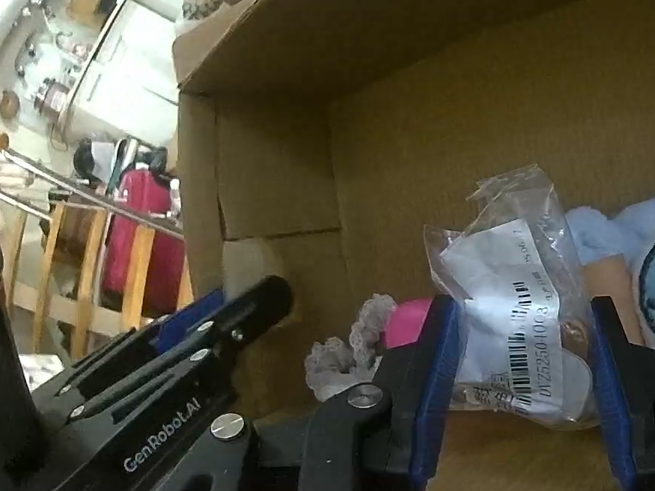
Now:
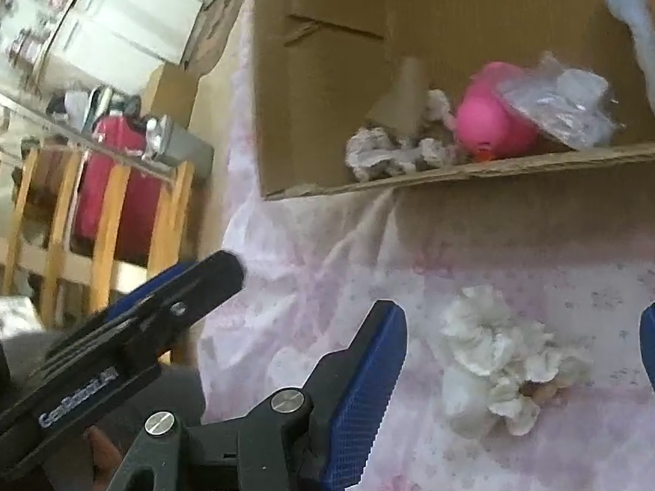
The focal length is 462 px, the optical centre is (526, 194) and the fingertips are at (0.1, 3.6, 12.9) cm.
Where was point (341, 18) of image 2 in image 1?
[282, 224]
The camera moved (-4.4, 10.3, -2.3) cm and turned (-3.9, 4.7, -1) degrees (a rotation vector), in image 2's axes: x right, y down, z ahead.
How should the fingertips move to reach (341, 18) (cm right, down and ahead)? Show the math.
Match in image 1: (282, 224)
Lens distortion: too large to triangulate
Depth by eye ≈ 24.6 cm
Right of the camera ≈ -11.0 cm
Down from the camera ≈ -10.5 cm
Offset = (right, down, depth) - fingertips = (-11.0, -10.5, 24.6) - (0.1, 3.6, 12.9) = (-11.1, -14.1, 11.7) cm
Between the fingers? no
